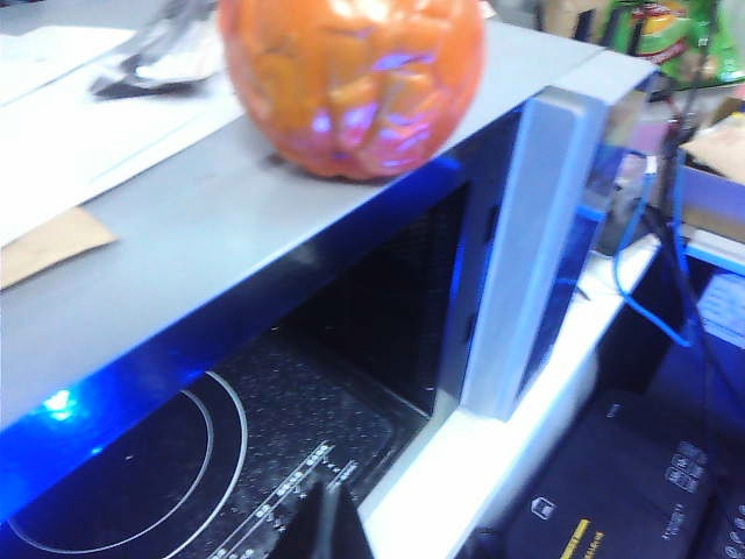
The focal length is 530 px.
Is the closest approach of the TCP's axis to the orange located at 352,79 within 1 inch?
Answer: no
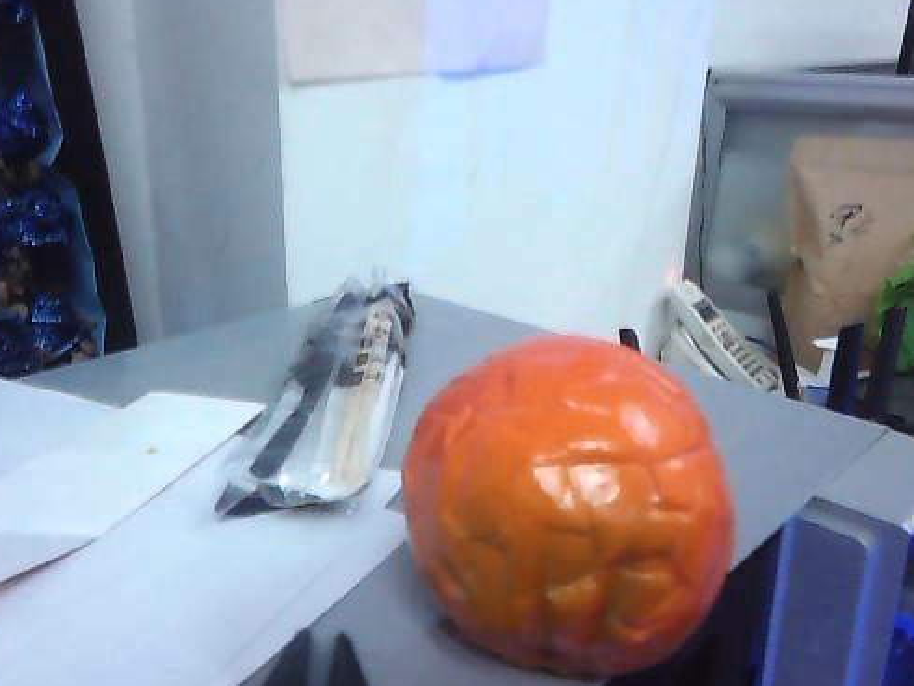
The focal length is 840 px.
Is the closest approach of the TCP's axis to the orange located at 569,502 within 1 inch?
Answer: no
